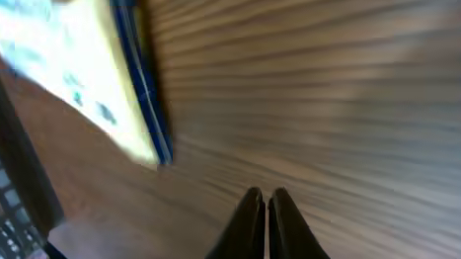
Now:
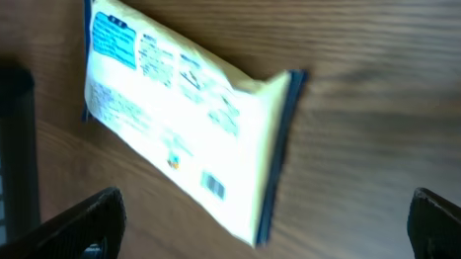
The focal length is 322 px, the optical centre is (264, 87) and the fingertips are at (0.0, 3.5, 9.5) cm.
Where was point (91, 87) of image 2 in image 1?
[1, 45]
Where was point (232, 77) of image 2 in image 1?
out of view
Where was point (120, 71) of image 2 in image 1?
[7, 17]
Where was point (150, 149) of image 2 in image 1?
[63, 93]
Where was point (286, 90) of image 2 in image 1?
out of view
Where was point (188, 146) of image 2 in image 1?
[78, 79]
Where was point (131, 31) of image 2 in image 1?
out of view
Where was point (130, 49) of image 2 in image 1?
out of view
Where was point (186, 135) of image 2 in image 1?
[71, 67]
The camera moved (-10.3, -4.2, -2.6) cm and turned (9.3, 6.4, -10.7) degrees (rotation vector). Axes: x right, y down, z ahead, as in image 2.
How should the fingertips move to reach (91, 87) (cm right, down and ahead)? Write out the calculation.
Match in image 1: (1, 45)
Lens distortion: small
Corrected for the turn = (1, 45) rotated by (-9.3, -6.4, 10.7) degrees = (-49, 40)
Disparity in x = -49 − 91 = -140 px
Pixels from centre = -49 − 264 = -313 px
Depth = (focal length × move right − pixels from centre × move ahead) / disparity = (322 × (-10.3) − (-313) × (-2.6)) / (-140) = (-3316.6 − 813.8) / (-140) = -4130.4 / (-140) = 29.5 cm
Right of the camera ≈ -16.0 cm
Down from the camera ≈ 0.0 cm
Offset = (right, down, depth) − fingertips = (-16.0, 0.0, 29.5) − (0.0, 3.5, 9.5) = (-16.0, -3.5, 20.0) cm
Between the fingers? no
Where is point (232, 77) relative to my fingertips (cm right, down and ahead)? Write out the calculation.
Match in image 1: out of view, so can't triangulate
Estimated depth ≈ 20.2 cm
Right of the camera = (x − centre x) × depth / focal length = (232 − 264) × 20.2 / 322 = -2.0 cm
Down from the camera = (y − centre y) × depth / focal length = (77 − 87) × 20.2 / 322 = -0.6 cm
Offset = (right, down, depth) − fingertips = (-2.0, -0.6, 20.2) − (0.0, 3.5, 9.5) = (-2.0, -4.1, 10.7) cm
Between the fingers? no
